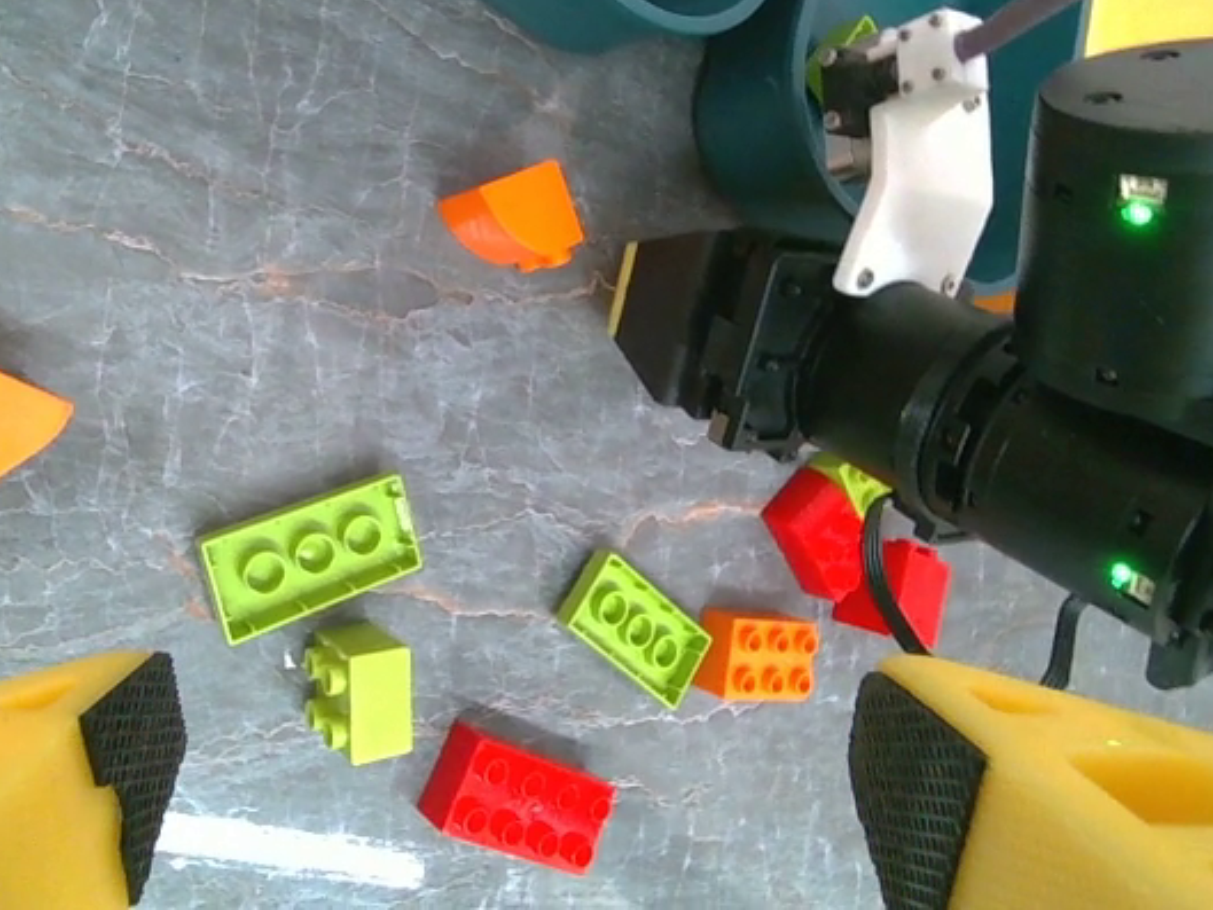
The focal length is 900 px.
Exchanging the red lego @ <498, 796> with the orange lego @ <757, 659>, does the red lego @ <498, 796> travel toward the image's right or left side?
right
Would a person facing the camera see the red lego @ <498, 796> to the right of the orange lego @ <757, 659>?
yes
If a printer prints this photo starting from its bottom edge, which of the orange lego @ <757, 659> or the red lego @ <498, 796> gets printed first?
the red lego
